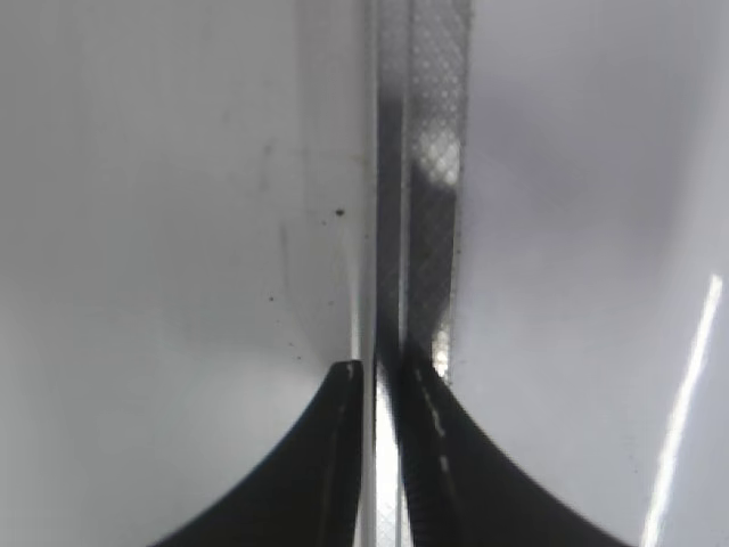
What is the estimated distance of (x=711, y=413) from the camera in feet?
0.42

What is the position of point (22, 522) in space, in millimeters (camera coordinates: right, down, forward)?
(-86, 67, 141)

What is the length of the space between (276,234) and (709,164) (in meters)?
0.09

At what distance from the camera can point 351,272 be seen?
117 mm

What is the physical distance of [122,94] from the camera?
0.10m

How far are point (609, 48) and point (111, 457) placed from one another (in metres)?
0.14

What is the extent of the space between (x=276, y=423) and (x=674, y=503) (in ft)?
0.33

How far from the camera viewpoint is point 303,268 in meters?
0.12

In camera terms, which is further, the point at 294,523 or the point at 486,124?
the point at 486,124

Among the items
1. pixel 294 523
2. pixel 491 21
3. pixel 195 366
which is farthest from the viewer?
pixel 195 366

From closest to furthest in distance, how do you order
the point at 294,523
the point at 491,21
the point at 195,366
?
the point at 294,523, the point at 491,21, the point at 195,366

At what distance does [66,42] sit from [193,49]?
2.4cm

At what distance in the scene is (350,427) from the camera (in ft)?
0.30

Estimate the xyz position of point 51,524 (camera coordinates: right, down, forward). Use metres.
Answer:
(-0.079, 0.068, 0.142)

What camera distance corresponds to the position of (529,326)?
0.12 meters

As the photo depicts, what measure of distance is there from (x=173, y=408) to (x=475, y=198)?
0.08 meters

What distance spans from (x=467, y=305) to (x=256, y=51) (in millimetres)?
65

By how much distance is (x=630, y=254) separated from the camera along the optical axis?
113 mm

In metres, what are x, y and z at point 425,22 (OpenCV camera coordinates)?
(0.011, -0.041, 0.099)

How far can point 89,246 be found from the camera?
11.7 centimetres

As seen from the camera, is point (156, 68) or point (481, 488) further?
point (156, 68)

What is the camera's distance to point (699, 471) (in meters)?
0.14
